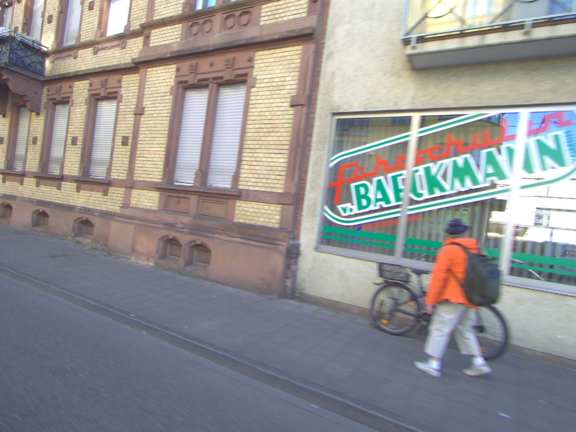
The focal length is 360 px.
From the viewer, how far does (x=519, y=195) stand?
4.83 metres

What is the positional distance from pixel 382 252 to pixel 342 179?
54.0 inches

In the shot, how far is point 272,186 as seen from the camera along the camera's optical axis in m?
6.49

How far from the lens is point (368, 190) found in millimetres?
5873

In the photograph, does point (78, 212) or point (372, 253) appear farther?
point (78, 212)

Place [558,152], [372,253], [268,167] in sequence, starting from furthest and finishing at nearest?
[268,167], [372,253], [558,152]

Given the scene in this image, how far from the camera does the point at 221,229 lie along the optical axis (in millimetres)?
6927

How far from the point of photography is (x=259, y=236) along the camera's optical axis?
6.49 metres

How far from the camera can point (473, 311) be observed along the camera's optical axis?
3782 millimetres

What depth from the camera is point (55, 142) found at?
10.8 metres

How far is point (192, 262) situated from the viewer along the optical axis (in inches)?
291

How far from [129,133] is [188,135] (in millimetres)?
2044

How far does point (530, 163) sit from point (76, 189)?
10.2m

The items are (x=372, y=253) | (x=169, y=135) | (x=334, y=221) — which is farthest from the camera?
(x=169, y=135)

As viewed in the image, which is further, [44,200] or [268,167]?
[44,200]

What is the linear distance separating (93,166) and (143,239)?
11.3 feet

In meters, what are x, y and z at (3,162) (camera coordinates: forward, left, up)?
(11.91, 9.66, 1.75)

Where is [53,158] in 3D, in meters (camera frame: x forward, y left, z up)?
(10.81, 7.20, 1.71)

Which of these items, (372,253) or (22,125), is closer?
(372,253)

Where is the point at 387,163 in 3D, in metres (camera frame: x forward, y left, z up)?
(5.77, -1.60, 0.80)

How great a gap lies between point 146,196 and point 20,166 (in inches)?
260

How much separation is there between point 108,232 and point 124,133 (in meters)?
2.46

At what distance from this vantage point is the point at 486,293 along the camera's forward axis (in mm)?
3575
